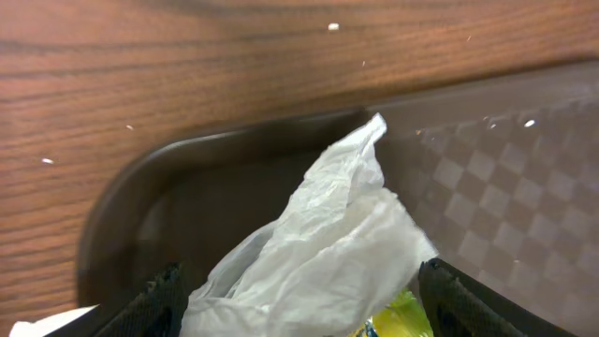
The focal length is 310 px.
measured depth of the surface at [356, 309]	3.4 inches
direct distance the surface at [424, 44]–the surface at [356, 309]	5.7 inches
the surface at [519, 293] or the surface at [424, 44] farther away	the surface at [424, 44]
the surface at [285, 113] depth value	5.9 inches
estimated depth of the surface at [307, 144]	5.7 inches
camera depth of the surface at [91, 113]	5.7 inches
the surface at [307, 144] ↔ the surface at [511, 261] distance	4.2 inches
